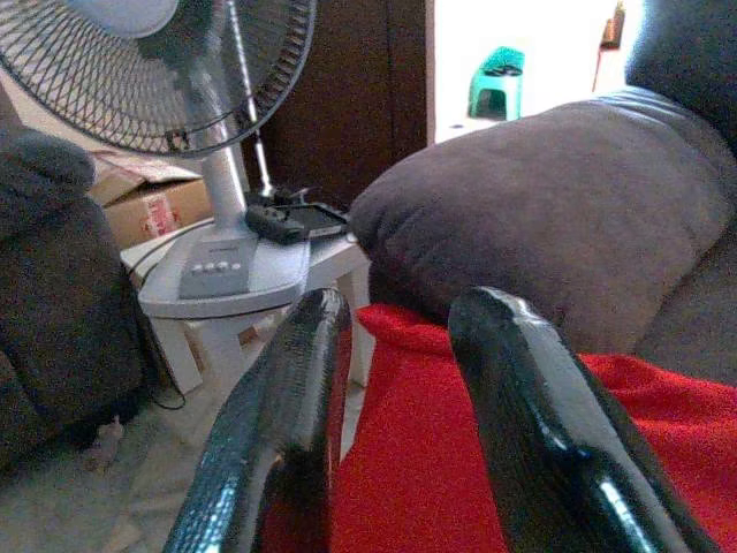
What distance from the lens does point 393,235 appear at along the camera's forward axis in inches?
15.74

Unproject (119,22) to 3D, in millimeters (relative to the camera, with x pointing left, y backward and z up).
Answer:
(224, -408, 224)

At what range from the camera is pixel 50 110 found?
1.615ft

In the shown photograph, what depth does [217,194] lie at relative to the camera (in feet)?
2.302

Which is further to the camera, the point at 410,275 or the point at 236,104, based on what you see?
the point at 236,104

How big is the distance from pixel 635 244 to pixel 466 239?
0.486 ft

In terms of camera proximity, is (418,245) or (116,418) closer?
(418,245)

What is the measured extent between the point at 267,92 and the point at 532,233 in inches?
13.51

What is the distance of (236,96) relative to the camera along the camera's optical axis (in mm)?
530

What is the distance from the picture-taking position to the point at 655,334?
1.317 feet

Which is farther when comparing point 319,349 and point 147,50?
point 147,50

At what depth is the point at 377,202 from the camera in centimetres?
41.5

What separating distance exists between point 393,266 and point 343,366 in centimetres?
32.7

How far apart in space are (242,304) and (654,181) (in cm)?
49.8

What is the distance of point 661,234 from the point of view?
16.39 inches

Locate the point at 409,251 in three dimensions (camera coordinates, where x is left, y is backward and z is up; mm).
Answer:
(-30, -390, 20)

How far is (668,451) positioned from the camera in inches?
10.05
